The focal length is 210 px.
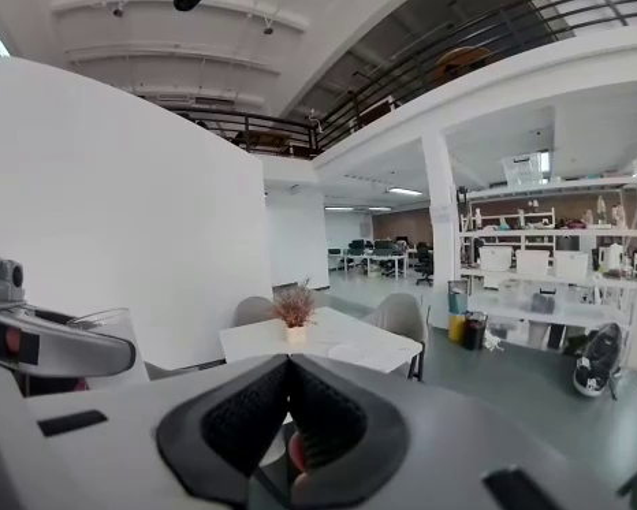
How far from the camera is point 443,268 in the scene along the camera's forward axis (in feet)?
7.56

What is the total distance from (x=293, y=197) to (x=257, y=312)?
439.2 centimetres

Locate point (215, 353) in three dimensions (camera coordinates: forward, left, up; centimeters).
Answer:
(145.5, 82.3, -81.7)

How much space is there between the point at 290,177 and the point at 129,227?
10.898 ft

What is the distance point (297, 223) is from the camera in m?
5.42

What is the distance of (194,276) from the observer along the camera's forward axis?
1.34 m

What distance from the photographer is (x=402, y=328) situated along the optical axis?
126.4cm

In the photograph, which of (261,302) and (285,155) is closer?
(261,302)

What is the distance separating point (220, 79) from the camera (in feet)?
14.78

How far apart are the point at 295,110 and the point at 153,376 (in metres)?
7.88

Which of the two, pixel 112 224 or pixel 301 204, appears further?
pixel 301 204

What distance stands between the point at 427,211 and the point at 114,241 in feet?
22.51

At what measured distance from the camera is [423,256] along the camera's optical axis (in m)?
6.02

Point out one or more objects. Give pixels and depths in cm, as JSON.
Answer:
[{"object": "table", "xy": [317, 338], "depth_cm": 91.5}]

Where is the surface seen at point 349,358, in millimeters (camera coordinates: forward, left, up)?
(735, -123, -389)

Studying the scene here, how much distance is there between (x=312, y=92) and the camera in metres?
5.58

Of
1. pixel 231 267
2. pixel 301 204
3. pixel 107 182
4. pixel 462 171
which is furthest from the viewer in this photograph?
pixel 301 204

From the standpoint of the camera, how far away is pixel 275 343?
86.9 centimetres
